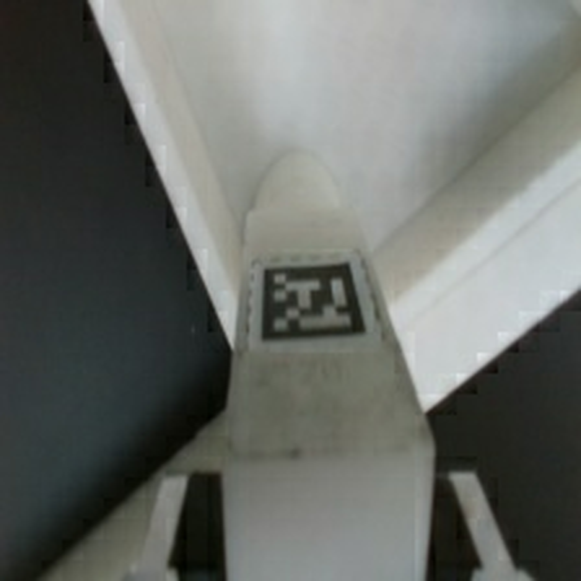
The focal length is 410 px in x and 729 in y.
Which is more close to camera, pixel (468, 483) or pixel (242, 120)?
Pixel (468, 483)
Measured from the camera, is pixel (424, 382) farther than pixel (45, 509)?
No
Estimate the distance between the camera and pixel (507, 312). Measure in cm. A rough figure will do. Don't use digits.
Thirteen centimetres
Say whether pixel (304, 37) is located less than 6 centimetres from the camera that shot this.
No
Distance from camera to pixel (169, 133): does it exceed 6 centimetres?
Yes
